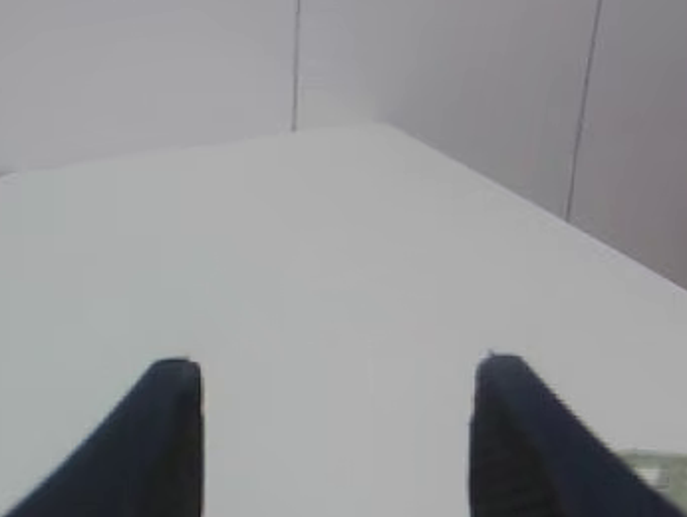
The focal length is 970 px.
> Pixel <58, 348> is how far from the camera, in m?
Around 0.620 m
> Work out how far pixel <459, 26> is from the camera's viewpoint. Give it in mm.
Around 1028 mm
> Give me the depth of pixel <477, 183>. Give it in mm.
Around 896 mm
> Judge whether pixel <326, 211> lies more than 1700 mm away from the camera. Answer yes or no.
No
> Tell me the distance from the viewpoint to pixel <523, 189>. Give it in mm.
Around 1187 mm
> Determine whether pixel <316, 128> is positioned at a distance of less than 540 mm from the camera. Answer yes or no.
No
